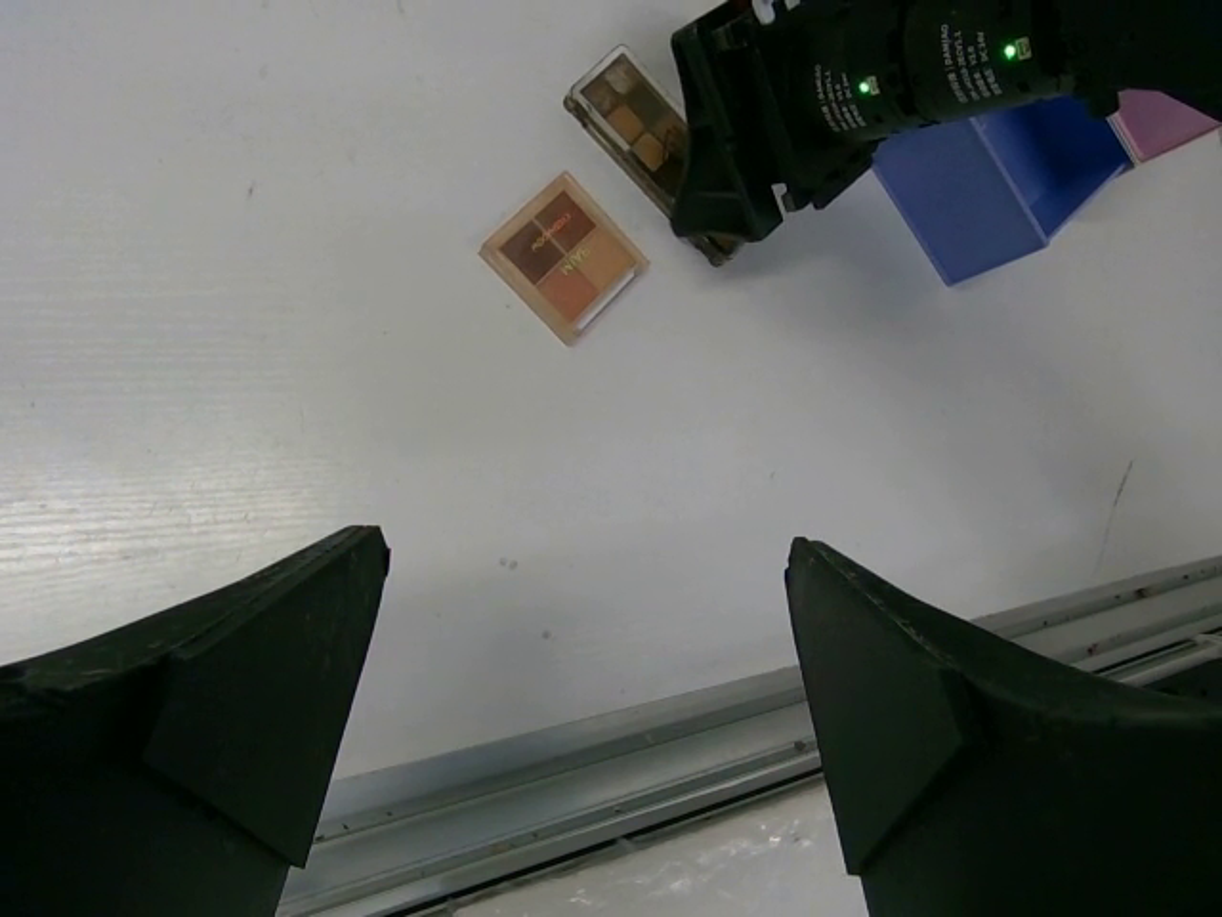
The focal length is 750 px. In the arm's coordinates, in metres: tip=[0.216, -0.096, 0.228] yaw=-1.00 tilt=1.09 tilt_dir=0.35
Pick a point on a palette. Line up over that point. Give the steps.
Palette: at (562, 253)
Going straight down, the gripper lands at: (410, 571)
Gap right in the image: about 0.068 m
Gap up in the image: about 0.168 m
Image right, in the arm's axes = (cos(yaw), sin(yaw)) = (cos(-1.00), sin(-1.00)) = (0.540, -0.841)
Image up, in the arm's axes = (-sin(yaw), cos(yaw)) = (0.841, 0.540)
Move = gap right * image right + gap up * image up = 0.068 * (0.540, -0.841) + 0.168 * (0.841, 0.540) = (0.178, 0.034) m
Target = tip + move = (0.216, -0.096) + (0.178, 0.034) = (0.394, -0.062) m
Distance to move = sqrt(0.178^2 + 0.034^2) = 0.181 m
Lined up before moving (within 0.02 m)? 0.181 >= 0.02, so no
